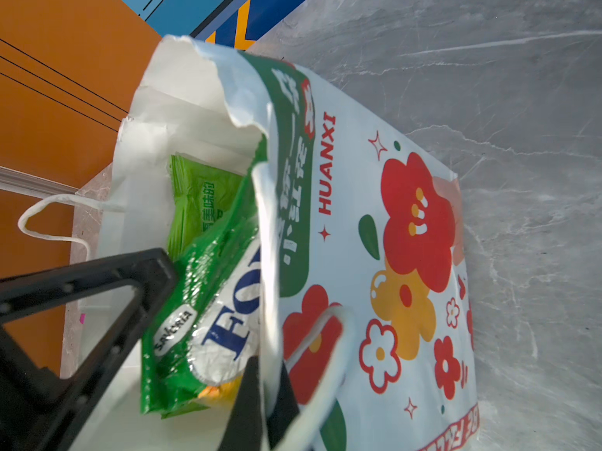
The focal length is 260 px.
(1) Depth to pixel [552, 217], please. (Unit: mm)
Solution: 266
(2) Which has the larger distance to the camera, pixel [377, 95] or pixel [60, 432]?
Solution: pixel [377, 95]
(3) Please tell me the depth of pixel [560, 230] as seen from the camera. (Unit: mm)
Solution: 262
(4) Depth reading at pixel [437, 19] (mm)?
Solution: 342
(5) Estimate depth: pixel [170, 313]. (Unit: mm)
Solution: 112
(6) How much is the distance from pixel [377, 95] to pixel [476, 265] (mm)?
Solution: 222
(7) Quick one: depth of pixel [476, 265] (mm)?
Solution: 282
